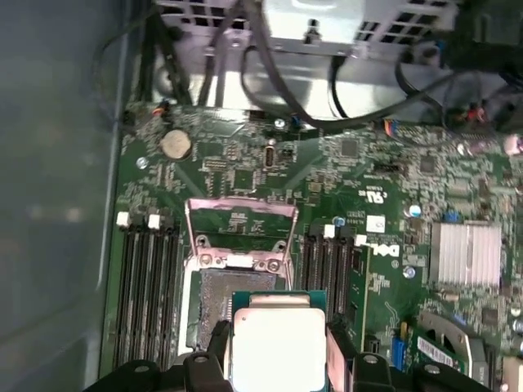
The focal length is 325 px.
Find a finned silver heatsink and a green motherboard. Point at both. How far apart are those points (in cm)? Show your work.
Finned silver heatsink: at (466, 254), depth ≈ 22.2 cm
Green motherboard: at (245, 163), depth ≈ 23.3 cm
Gap in the image plane ≈ 16.6 cm
Depth gap = 23.3 - 22.2 = 1.1 cm
Distance = sqrt(gap in the image plane^2 + depth gap^2) = sqrt(16.6^2 + 1.1^2) = 16.6 cm
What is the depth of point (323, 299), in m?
0.156
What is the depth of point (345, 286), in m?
0.224
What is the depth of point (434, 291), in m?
0.231
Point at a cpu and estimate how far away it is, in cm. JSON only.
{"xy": [278, 347], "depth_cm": 14.5}
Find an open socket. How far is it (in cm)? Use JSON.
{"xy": [223, 297], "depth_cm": 22.3}
